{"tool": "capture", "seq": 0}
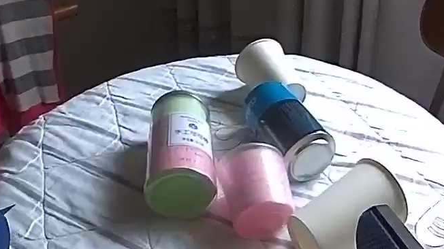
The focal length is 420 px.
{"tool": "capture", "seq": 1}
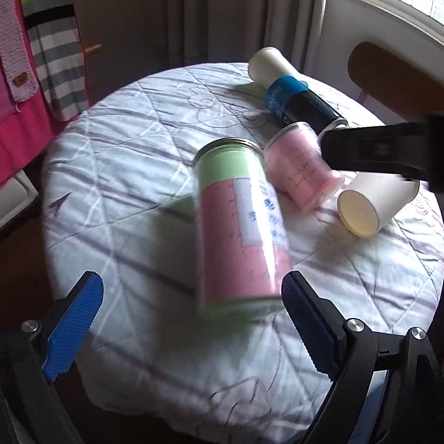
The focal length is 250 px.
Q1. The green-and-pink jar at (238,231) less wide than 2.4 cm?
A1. no

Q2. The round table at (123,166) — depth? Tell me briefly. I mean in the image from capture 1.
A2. Depth: 26.7 cm.

